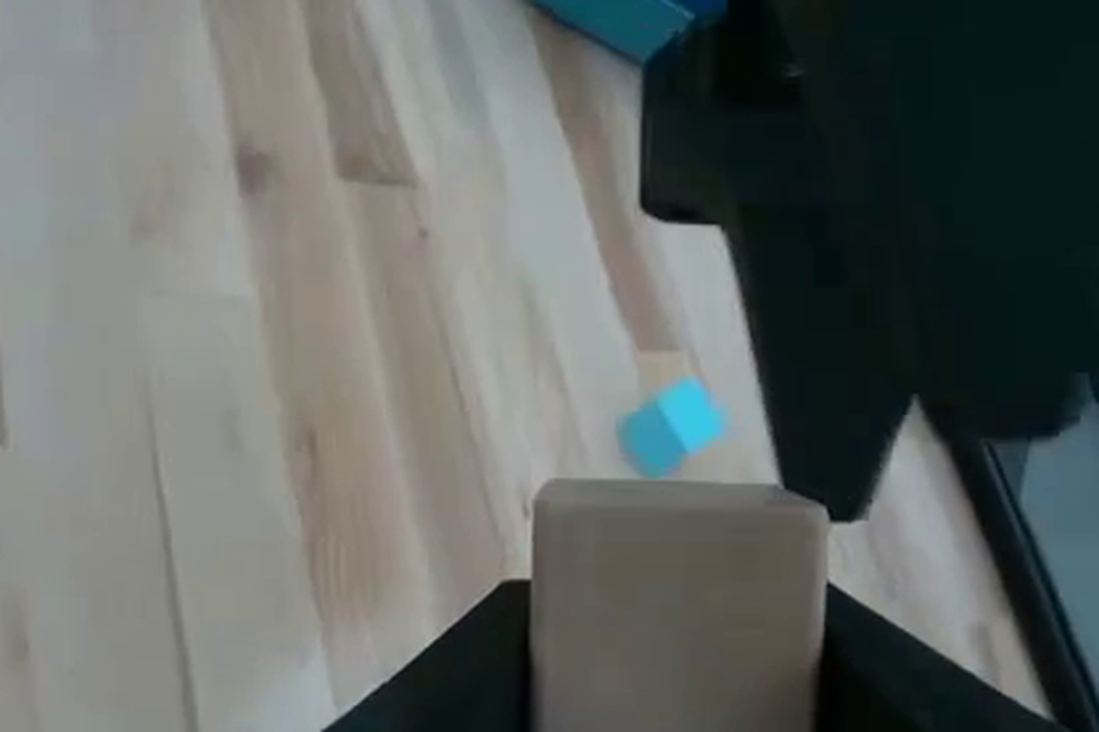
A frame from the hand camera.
width of the small cyan block at pixel x=677, y=429 = 0.032 m.
the tan block at pixel x=677, y=683 ↔ the small cyan block at pixel x=677, y=429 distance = 0.305 m.
the small cyan block at pixel x=677, y=429 z distance from camera = 0.386 m.
the small cyan block at pixel x=677, y=429 real-world length = 0.050 m.
